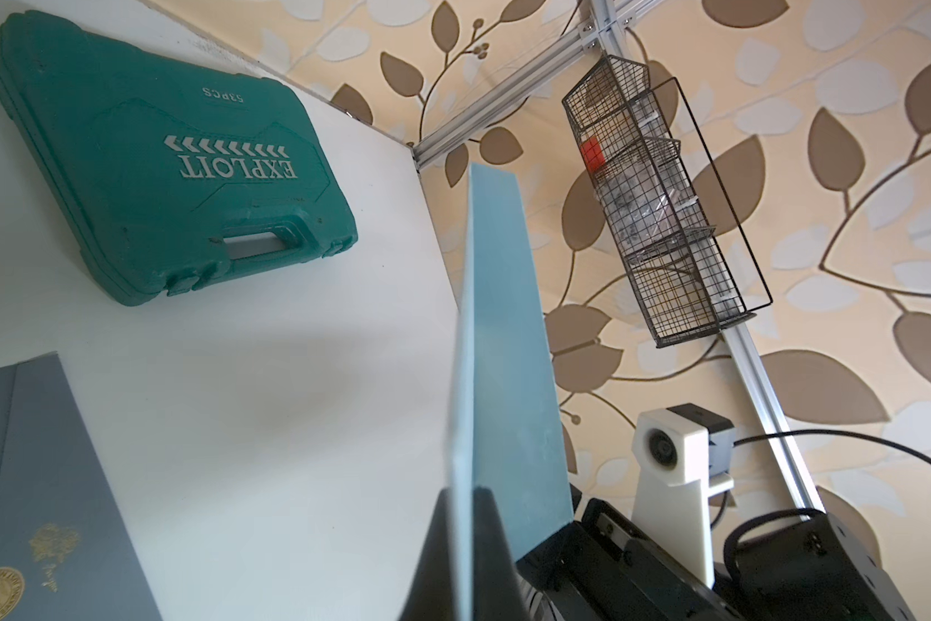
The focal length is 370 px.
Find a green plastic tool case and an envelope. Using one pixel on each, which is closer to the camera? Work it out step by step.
Green plastic tool case: at (180, 157), depth ~ 30.3 cm
Envelope: at (28, 522), depth ~ 21.3 cm
Comparison: 21.3 < 30.3
Answer: envelope
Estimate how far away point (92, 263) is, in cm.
26.2
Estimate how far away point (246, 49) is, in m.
0.489
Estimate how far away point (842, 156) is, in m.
0.504
